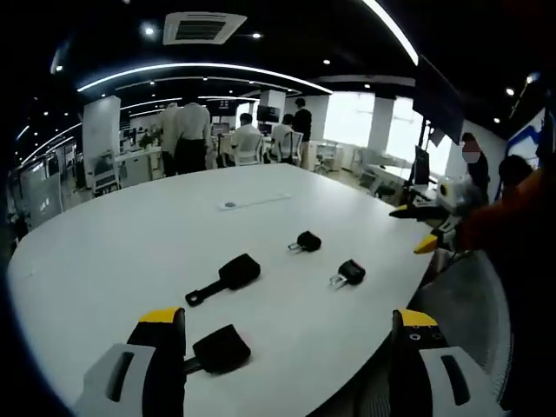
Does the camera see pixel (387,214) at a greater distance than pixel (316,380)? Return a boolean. true
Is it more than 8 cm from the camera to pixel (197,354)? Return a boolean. true
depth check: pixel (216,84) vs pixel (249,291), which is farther pixel (216,84)
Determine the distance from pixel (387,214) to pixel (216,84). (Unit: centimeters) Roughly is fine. ~655 cm
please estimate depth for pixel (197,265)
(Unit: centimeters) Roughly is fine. ~35 cm
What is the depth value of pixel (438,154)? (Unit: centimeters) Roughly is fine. ~297 cm
